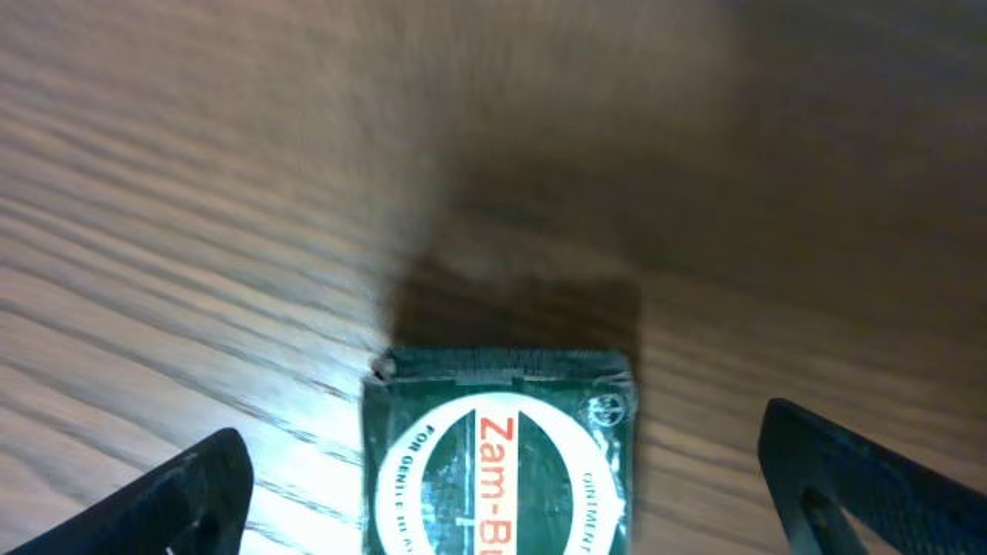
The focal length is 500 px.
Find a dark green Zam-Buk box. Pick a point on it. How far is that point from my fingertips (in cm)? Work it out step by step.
Where the fingertips would meet: pixel (488, 459), depth ≈ 9.5 cm
Dark green Zam-Buk box: pixel (498, 424), depth ≈ 11.2 cm
Ahead = object depth - fingertip depth = 11.2 - 9.5 = 1.7 cm
Right of the fingertips ≈ 0.2 cm
Down from the fingertips ≈ -0.1 cm
Straight-line distance = √(ahead² + right² + down²) = √(1.7² + 0.2² + (-0.1)²) = 1.7 cm
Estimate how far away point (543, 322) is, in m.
0.135
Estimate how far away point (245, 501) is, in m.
0.089
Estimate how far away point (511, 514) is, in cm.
11.4
